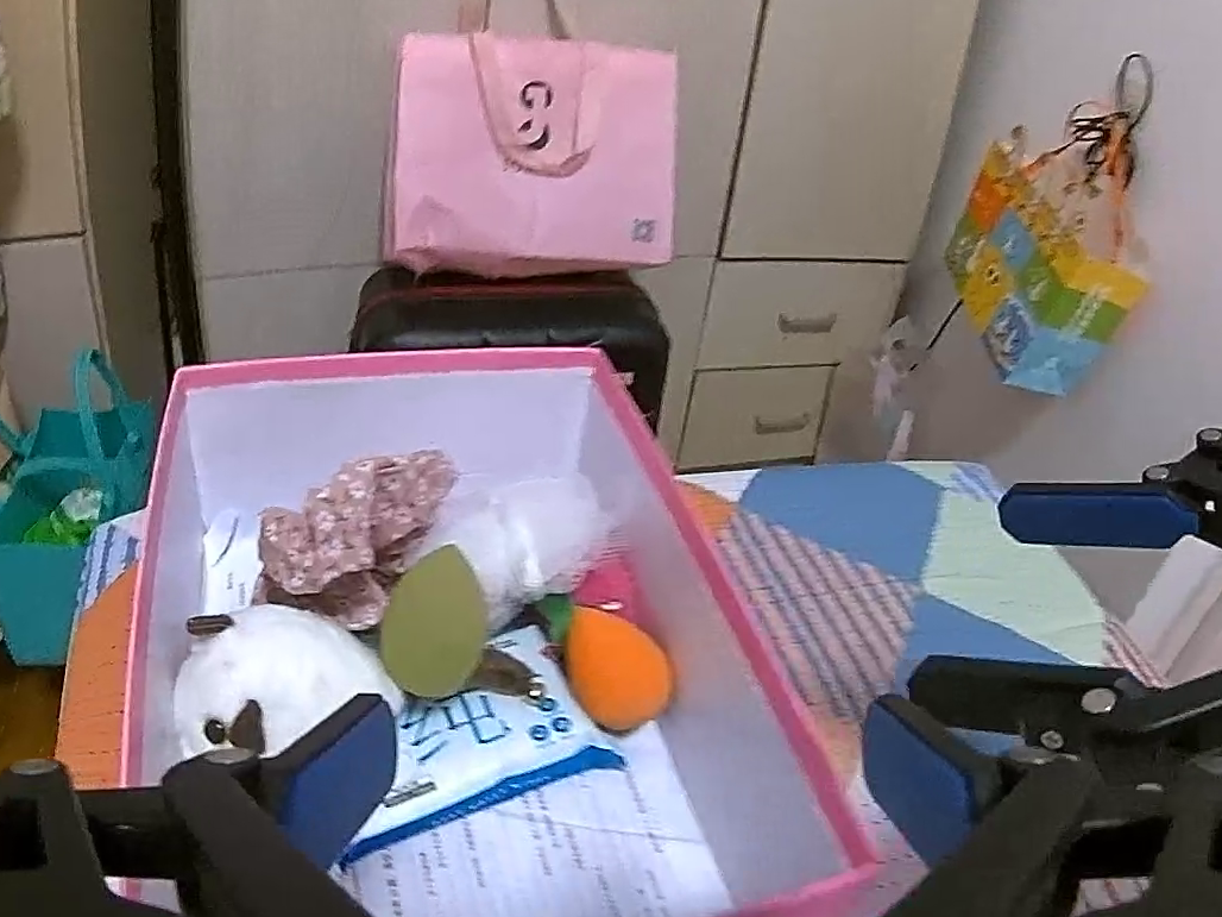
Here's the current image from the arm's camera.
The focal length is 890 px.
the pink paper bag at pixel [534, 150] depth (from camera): 918 mm.
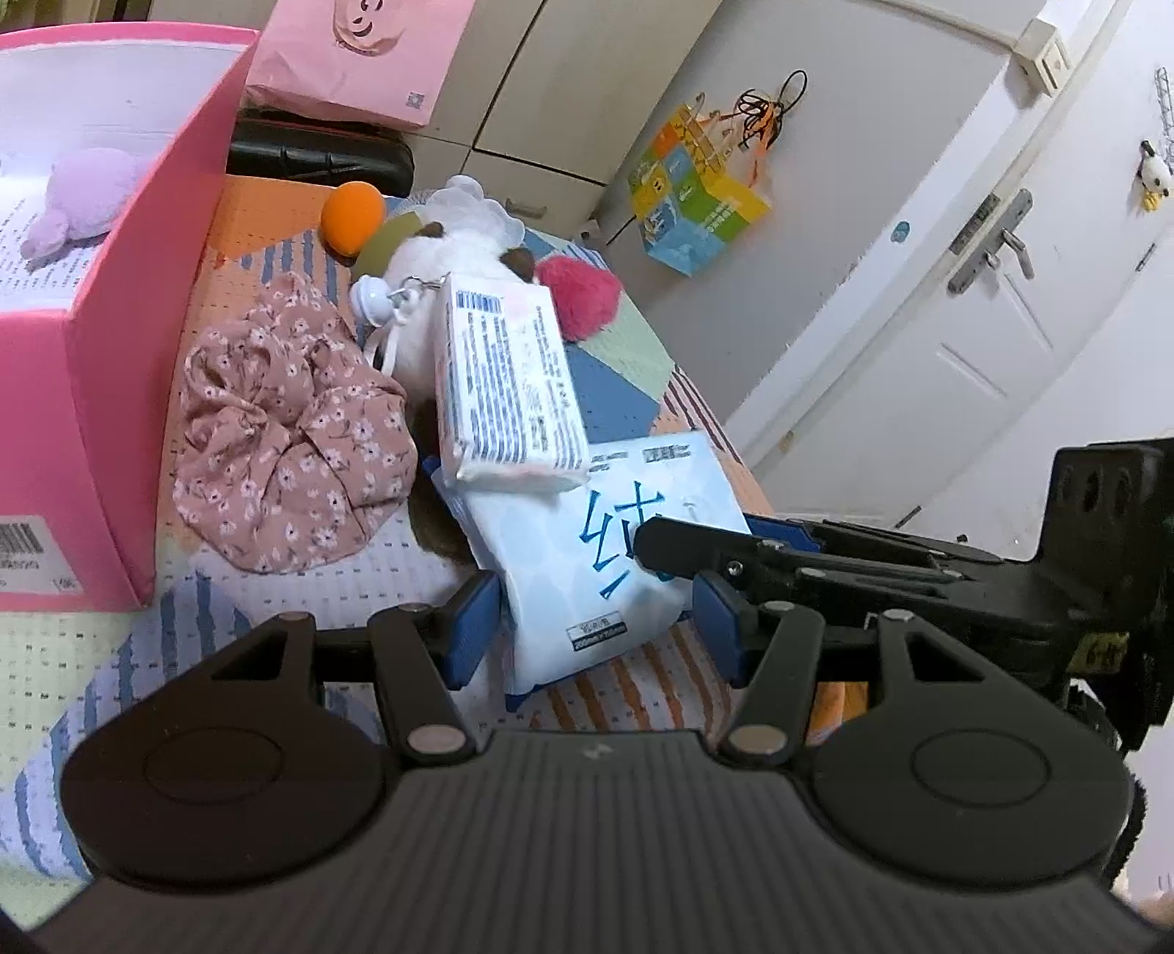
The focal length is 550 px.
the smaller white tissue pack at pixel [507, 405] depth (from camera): 161 mm.
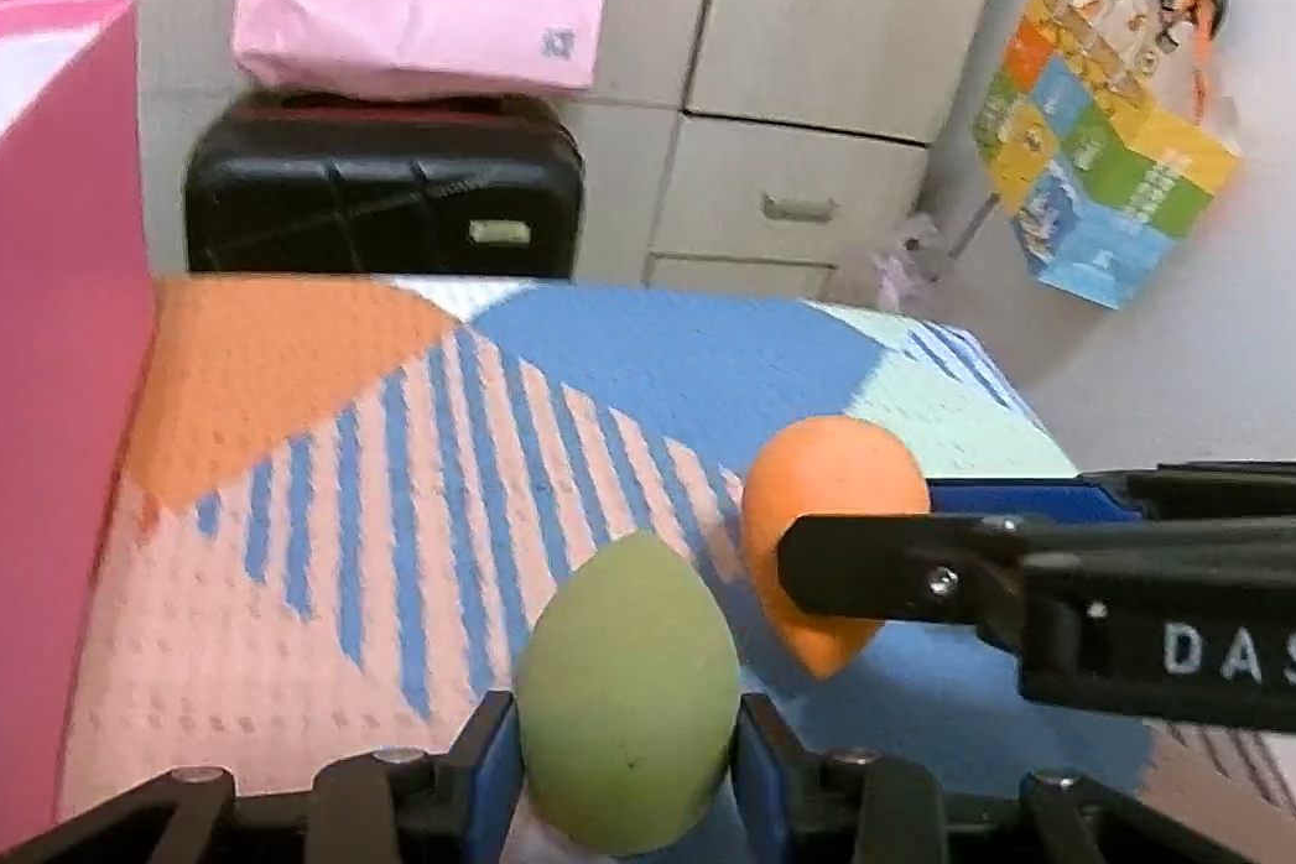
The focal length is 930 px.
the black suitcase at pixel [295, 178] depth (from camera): 694 mm.
